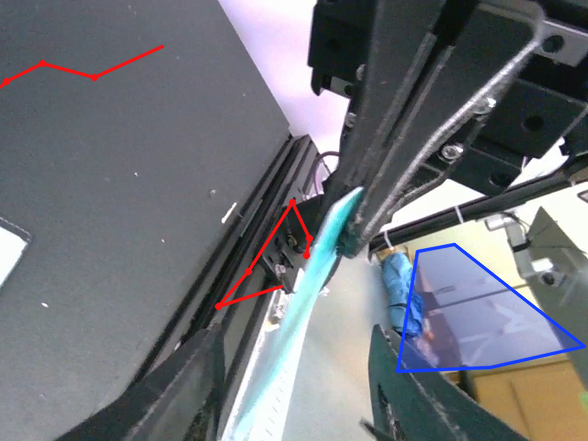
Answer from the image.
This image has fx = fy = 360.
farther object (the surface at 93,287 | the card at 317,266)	surface at 93,287
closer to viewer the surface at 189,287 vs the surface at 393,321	surface at 189,287
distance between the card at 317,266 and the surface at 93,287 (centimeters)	20.0
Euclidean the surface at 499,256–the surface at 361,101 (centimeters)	358.7
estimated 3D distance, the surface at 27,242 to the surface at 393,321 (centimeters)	71.1
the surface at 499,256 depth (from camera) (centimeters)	318.7
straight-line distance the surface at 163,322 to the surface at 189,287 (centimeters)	4.5
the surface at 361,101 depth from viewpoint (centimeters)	10.1
